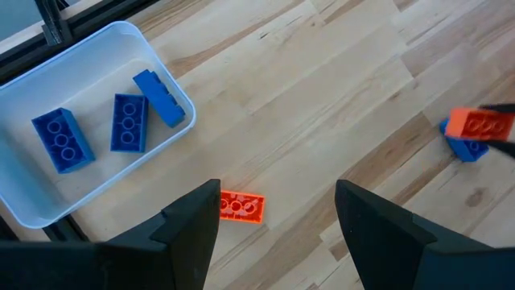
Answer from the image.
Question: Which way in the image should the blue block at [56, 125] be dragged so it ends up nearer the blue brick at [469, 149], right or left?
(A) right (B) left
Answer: A

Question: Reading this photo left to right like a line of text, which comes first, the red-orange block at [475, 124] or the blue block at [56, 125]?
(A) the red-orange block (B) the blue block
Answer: B

